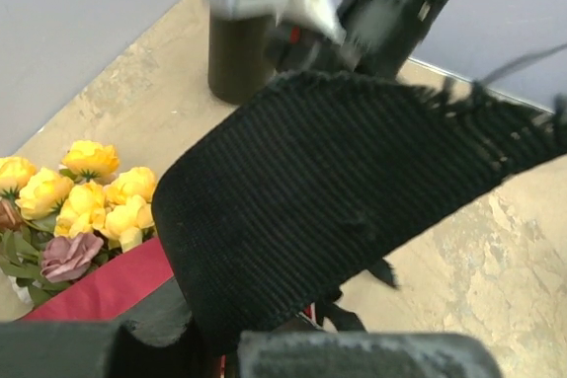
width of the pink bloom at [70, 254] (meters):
0.045
